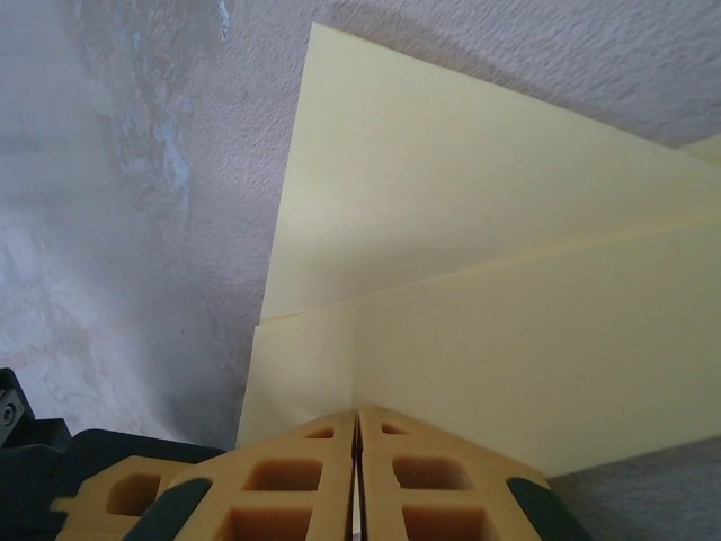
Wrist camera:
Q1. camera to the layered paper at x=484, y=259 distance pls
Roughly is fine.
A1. Approximately 7 centimetres.

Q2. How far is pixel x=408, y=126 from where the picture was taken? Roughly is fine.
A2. Approximately 7 centimetres.

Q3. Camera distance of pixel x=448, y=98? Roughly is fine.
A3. Approximately 6 centimetres.

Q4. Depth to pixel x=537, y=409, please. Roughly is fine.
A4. Approximately 6 centimetres.

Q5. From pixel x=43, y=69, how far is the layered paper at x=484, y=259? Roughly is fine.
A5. Approximately 17 centimetres.

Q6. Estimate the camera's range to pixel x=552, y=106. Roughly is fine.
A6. Approximately 5 centimetres.

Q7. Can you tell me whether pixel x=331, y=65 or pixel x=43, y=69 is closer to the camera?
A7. Pixel x=331, y=65.

